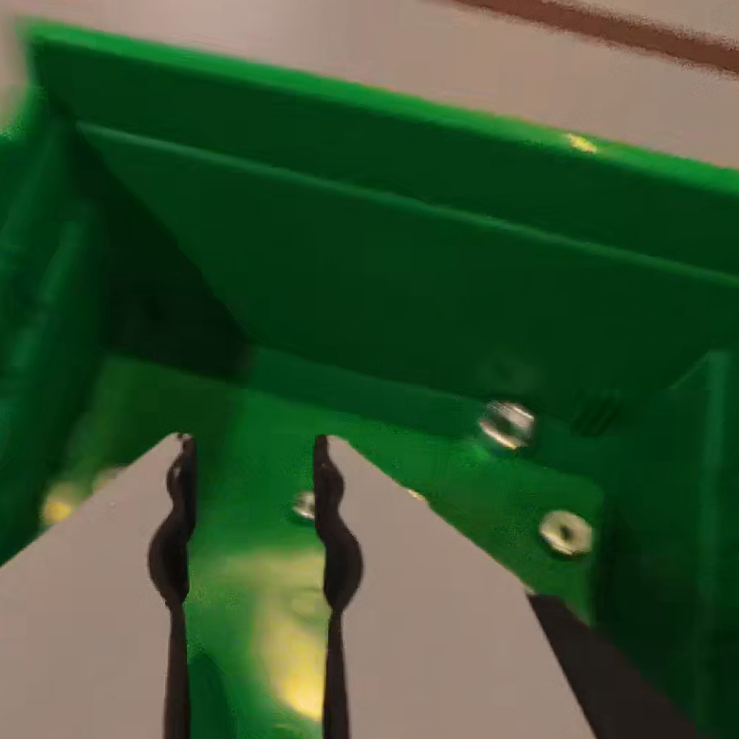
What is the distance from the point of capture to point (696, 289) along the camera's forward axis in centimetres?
22.7

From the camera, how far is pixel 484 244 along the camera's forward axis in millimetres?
227

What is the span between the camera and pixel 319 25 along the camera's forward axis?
1.212ft

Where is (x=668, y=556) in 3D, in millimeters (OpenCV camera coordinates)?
(84, 55, 225)

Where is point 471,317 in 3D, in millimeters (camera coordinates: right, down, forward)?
(29, -14, 249)

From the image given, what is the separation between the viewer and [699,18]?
406 millimetres

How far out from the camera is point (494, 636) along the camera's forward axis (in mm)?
87

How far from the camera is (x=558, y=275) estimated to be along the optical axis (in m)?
0.23

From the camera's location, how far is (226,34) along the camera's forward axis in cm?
35.9

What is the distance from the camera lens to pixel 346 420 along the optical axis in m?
0.27

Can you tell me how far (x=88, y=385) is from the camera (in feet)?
0.84
